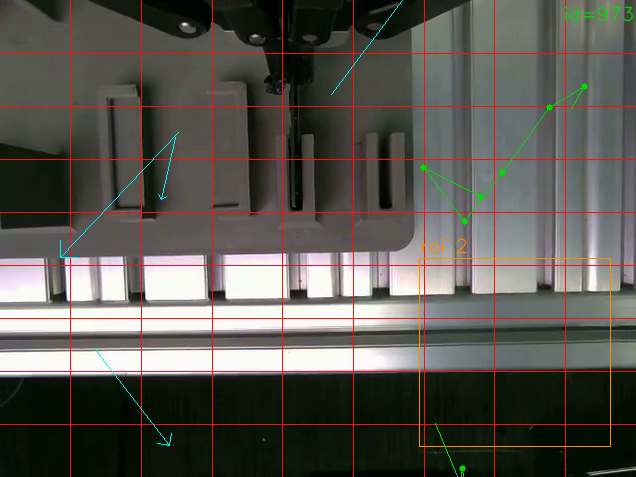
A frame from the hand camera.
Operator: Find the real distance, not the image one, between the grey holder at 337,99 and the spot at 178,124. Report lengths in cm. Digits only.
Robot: 7.4
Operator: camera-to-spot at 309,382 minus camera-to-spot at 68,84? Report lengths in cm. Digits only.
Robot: 83.1
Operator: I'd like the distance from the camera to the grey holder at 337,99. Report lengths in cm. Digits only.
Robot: 17.8
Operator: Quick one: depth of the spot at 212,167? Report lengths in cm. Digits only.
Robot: 17.4
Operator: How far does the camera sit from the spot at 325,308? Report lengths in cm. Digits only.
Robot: 19.0
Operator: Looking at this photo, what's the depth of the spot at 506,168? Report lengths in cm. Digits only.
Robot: 18.5
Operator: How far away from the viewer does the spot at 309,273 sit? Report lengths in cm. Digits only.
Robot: 18.9
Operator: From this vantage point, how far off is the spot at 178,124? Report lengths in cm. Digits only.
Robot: 18.0
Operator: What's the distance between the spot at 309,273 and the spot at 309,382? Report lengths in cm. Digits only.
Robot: 90.0
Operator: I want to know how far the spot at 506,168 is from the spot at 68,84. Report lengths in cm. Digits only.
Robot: 20.8
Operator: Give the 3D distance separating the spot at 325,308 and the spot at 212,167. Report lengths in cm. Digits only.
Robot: 8.4
